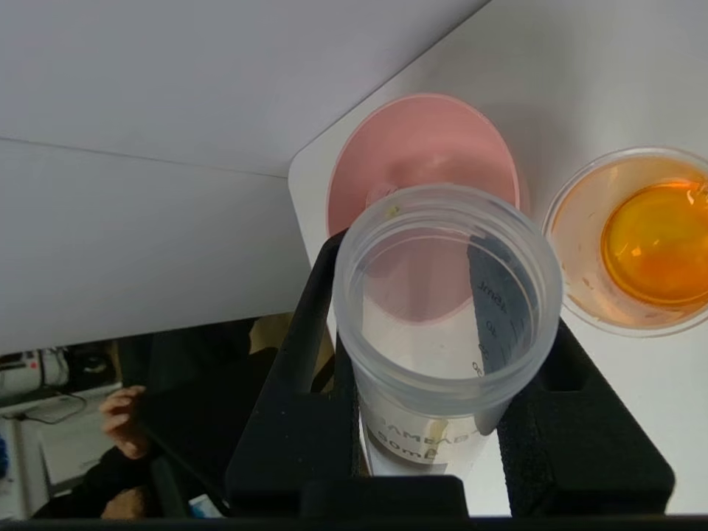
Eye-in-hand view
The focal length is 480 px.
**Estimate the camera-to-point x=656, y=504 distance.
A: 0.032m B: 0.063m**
B

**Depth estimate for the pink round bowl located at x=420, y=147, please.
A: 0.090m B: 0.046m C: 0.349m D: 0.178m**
C

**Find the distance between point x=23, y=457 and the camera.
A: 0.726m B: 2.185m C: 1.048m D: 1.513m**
B

